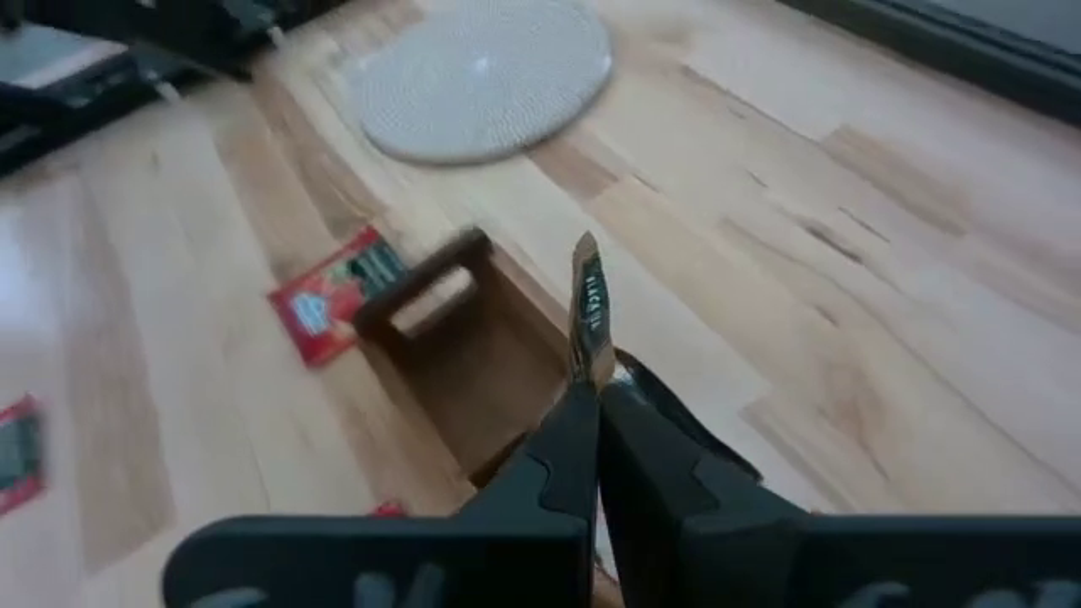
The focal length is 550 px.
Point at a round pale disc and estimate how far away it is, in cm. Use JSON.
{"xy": [490, 75], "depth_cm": 39.9}
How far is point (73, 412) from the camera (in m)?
0.31
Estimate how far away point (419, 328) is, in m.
0.25
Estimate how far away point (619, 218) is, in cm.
31.4
